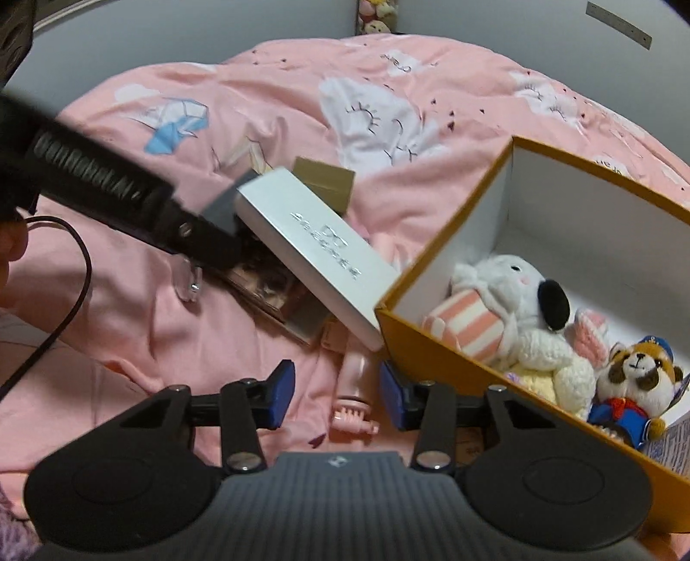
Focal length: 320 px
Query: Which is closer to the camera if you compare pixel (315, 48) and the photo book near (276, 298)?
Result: the photo book near (276, 298)
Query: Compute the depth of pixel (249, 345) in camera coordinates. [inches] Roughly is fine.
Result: around 10 in
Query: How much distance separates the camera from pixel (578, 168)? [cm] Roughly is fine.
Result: around 21 cm
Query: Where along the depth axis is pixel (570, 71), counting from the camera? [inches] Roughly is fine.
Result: around 46 in
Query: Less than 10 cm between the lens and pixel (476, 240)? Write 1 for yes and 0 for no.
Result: 0
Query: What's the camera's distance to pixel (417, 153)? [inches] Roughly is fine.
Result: around 15 in
